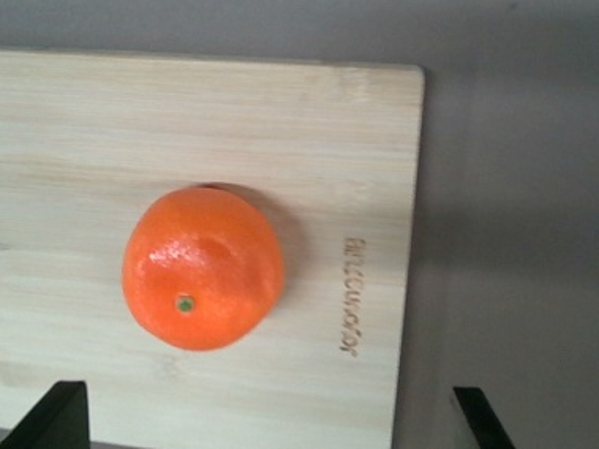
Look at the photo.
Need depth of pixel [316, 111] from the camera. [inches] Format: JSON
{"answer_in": 11.2}
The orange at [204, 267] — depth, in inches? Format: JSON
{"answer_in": 10.5}
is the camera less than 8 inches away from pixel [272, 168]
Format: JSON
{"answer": false}
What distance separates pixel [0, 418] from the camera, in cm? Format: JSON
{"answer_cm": 39.8}
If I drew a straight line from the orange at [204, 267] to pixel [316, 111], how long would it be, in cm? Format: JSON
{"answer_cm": 8.9}
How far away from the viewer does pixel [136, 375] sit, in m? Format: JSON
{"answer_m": 0.366}
